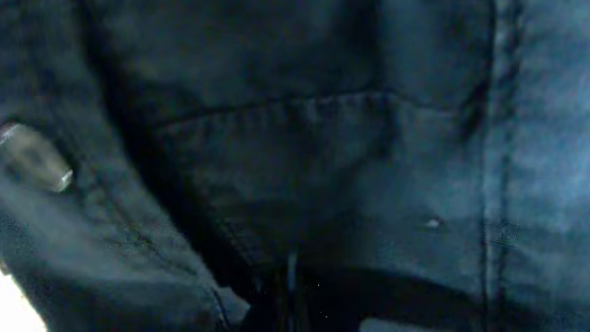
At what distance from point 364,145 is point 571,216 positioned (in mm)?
51

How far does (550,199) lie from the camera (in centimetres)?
8.5

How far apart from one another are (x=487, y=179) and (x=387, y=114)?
29 millimetres

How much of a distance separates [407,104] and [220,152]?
0.168 ft

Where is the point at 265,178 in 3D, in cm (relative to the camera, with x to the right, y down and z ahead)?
(-0.8, 0.3, 10.3)

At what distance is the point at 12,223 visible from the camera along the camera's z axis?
12.4cm

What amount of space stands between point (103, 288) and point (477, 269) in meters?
0.121

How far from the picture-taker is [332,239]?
0.337 feet

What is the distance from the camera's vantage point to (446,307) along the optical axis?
10.3cm

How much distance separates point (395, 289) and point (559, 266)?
4.1 cm

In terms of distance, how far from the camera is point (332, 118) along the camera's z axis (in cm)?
9.5

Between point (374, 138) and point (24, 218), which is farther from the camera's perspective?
point (24, 218)

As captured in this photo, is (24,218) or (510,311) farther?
(24,218)

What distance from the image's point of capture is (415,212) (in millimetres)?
97

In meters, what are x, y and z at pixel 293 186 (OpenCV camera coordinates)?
(0.000, 0.006, 0.102)

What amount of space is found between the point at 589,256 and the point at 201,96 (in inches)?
4.13

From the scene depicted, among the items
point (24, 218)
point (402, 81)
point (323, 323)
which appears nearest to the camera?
point (323, 323)

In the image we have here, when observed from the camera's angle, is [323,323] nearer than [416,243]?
Yes

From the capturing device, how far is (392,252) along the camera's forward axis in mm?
101

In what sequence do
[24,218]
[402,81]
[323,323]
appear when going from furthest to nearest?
[24,218]
[402,81]
[323,323]

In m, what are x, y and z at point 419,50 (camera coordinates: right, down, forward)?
(0.029, -0.027, 0.083)

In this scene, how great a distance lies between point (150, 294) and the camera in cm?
12.8

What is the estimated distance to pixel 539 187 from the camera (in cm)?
8.5
